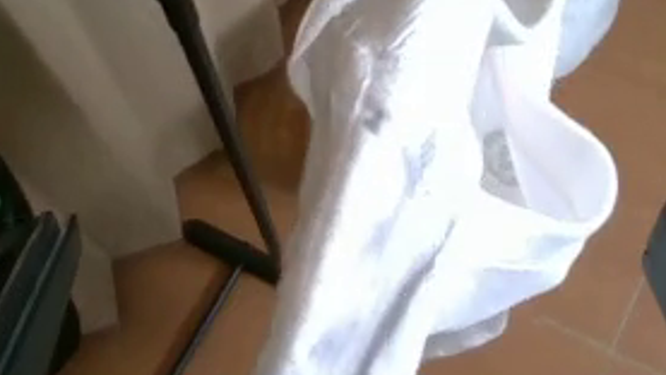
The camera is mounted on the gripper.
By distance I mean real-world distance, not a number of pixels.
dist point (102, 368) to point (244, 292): 0.28 meters
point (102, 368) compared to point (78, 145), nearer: Point (78, 145)
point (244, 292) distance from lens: 1.34 meters
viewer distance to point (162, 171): 1.35 meters
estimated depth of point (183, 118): 1.32 meters
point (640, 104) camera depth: 1.43 meters
